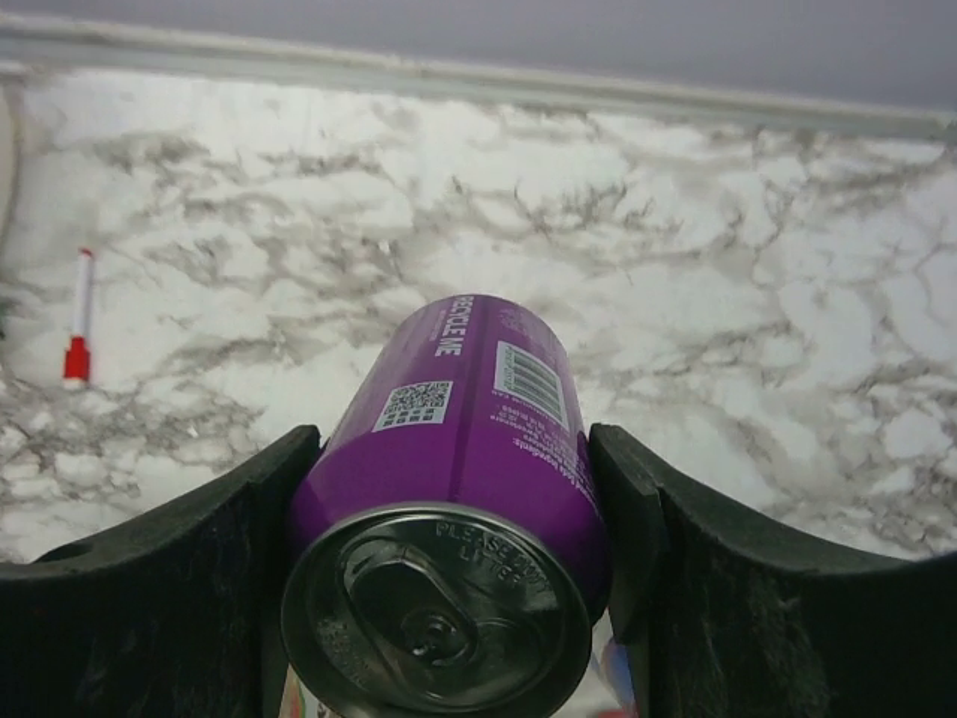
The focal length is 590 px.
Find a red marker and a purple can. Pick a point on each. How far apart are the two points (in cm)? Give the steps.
Red marker: pixel (78, 355), depth ≈ 43.9 cm
Purple can: pixel (446, 590), depth ≈ 9.8 cm
Difference in the image plane ≈ 30.1 cm
Depth difference = 43.9 - 9.8 = 34.1 cm
Total distance = sqrt(difference in the image plane^2 + depth difference^2) = sqrt(30.1^2 + 34.1^2) = 45.5 cm
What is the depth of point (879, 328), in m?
0.49
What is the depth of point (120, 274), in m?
0.46
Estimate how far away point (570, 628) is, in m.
0.10
